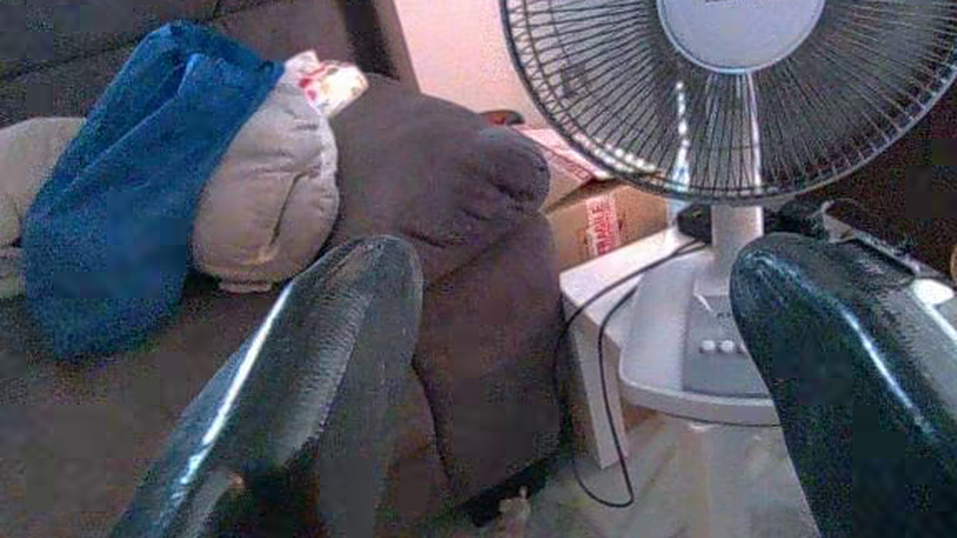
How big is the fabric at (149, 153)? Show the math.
True size ≈ 41.7 cm
Opposite edges: (58, 355), (206, 28)
Apparent size = √((206 − 58)² + (355 − 28)²) = 359 px
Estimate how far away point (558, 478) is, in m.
1.019
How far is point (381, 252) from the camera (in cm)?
9.3
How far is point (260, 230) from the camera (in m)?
0.761
